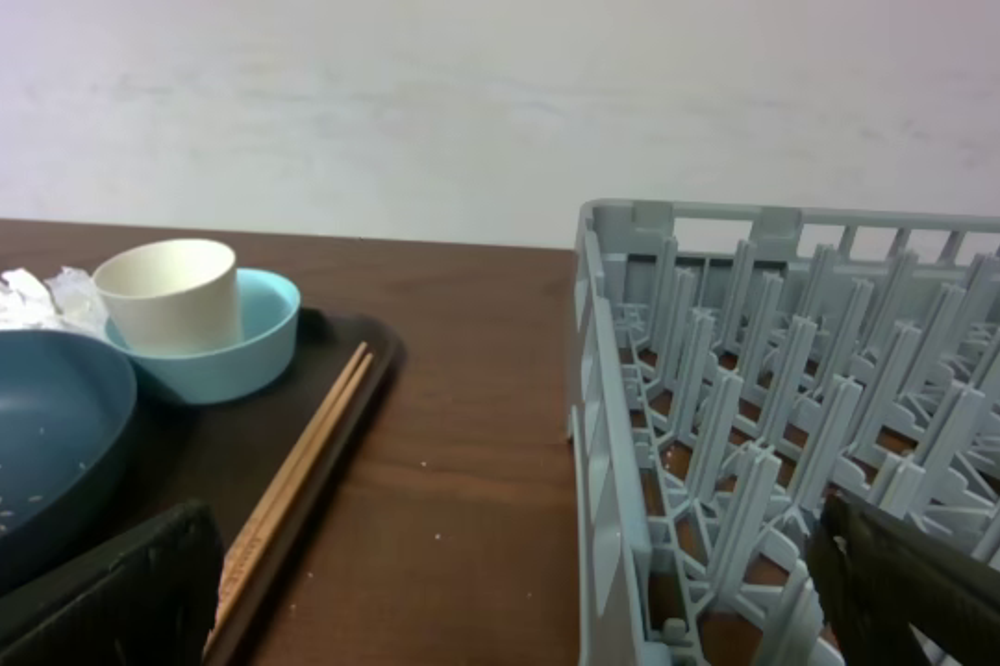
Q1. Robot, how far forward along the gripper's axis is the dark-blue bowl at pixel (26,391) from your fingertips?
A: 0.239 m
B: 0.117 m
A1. A

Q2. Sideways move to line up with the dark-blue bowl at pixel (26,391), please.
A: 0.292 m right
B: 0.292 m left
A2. B

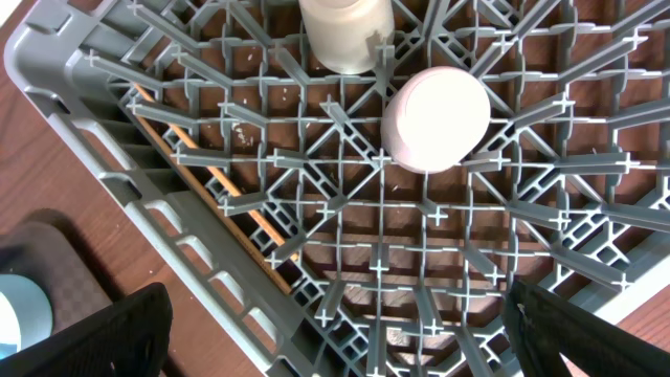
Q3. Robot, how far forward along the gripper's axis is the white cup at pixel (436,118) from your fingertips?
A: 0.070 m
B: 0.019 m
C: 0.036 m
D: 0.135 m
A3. D

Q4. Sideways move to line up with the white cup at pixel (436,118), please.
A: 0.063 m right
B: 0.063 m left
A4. A

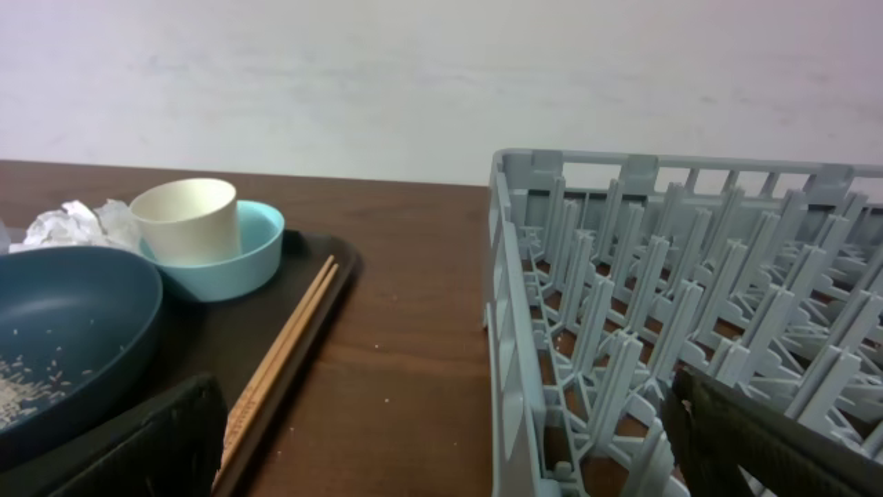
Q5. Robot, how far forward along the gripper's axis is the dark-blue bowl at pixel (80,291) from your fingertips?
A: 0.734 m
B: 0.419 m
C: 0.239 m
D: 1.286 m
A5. C

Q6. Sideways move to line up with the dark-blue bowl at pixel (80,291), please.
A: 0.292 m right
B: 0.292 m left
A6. B

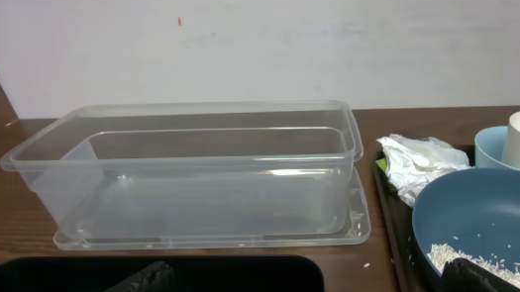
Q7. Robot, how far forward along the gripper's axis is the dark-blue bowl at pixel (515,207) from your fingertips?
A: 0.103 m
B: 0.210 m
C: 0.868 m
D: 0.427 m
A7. B

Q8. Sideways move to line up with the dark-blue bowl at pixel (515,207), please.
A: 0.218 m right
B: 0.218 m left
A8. A

